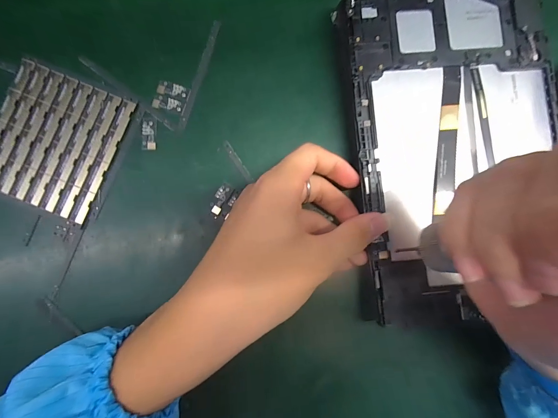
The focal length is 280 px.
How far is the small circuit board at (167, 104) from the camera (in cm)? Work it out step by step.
Endpoints: (152, 99), (182, 109)
Real size: about 2.5 cm
Apparent size = sqrt((182 - 152)^2 + (109 - 99)^2) = 32 px
Depth = focal length * real size / apparent size = 280 * 2.5 / 32 = 21.9 cm
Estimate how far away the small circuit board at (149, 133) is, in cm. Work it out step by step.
Endpoints: (148, 117), (148, 150)
Real size: about 2.6 cm
Apparent size = 150 - 117 = 33 px
Depth = focal length * real size / apparent size = 280 * 2.6 / 33 = 22.1 cm
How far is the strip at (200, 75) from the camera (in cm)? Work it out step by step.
Endpoints: (219, 21), (180, 129)
Real size: about 9.3 cm
Apparent size = sqrt((219 - 180)^2 + (129 - 21)^2) = 115 px
Depth = focal length * real size / apparent size = 280 * 9.3 / 115 = 22.6 cm
